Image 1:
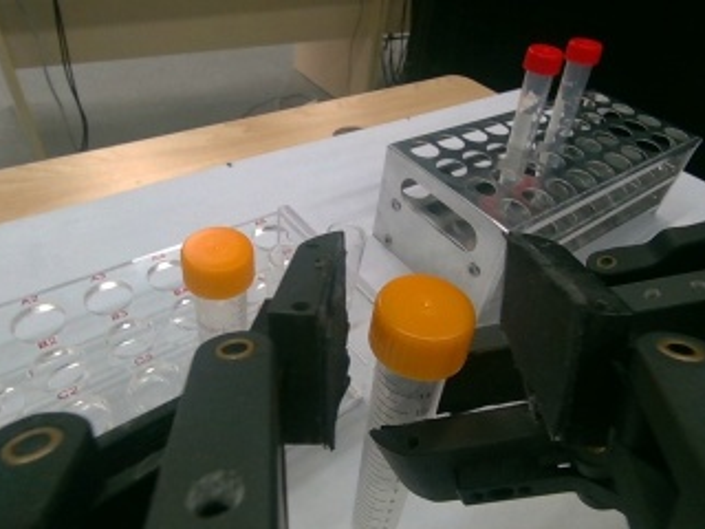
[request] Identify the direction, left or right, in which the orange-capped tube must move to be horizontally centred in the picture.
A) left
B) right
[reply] B
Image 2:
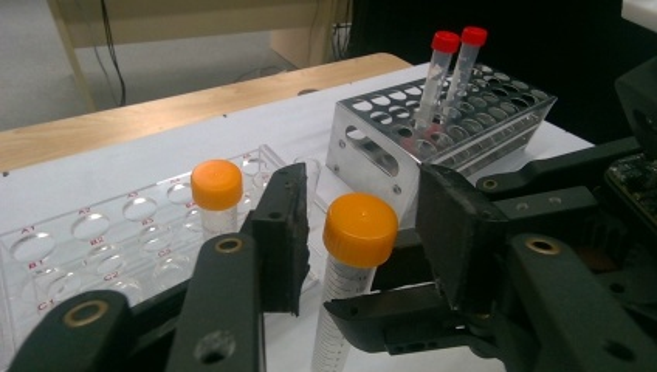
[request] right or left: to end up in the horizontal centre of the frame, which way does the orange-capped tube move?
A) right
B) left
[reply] A
